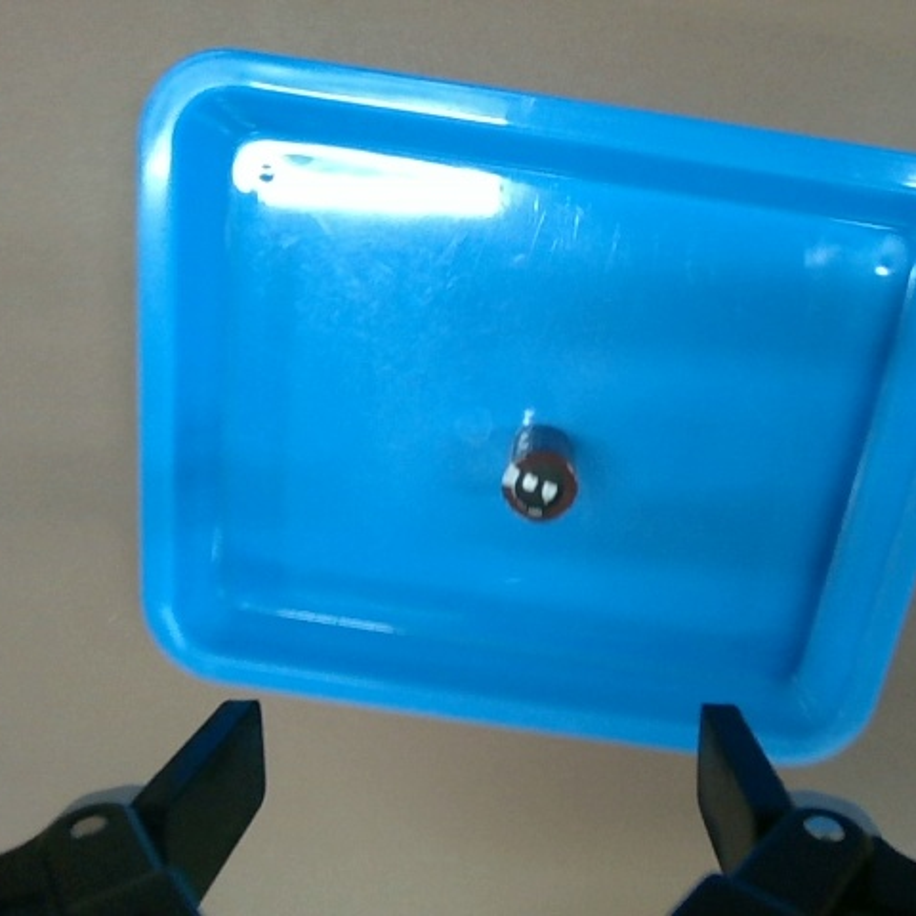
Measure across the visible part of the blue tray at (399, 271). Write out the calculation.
Physical size ≈ 26.0 cm
Opposite edges: (502, 722), (593, 105)
Size in pixels = √((593 − 502)² + (722 − 105)²) = 624 px
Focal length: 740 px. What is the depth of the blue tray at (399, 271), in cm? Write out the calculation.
Distance = focal length × physical size ÷ size in pixels = 740 × 26.0 ÷ 624 = 30.8 cm
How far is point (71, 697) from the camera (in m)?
0.377
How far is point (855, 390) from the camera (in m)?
0.318
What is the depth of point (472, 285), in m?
0.311
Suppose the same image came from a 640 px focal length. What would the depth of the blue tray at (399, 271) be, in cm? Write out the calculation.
Distance = focal length × physical size ÷ size in pixels = 640 × 26.0 ÷ 624 = 26.7 cm
